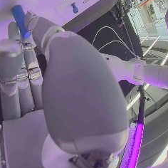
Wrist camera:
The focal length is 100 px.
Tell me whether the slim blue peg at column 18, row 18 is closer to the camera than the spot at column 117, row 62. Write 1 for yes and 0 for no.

1

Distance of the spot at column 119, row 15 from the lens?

~71.3cm.

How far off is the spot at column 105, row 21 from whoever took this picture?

~73.2cm.

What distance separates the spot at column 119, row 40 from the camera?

~77.0cm.

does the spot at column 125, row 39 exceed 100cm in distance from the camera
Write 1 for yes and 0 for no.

0

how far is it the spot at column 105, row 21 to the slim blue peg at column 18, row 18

~77.4cm.

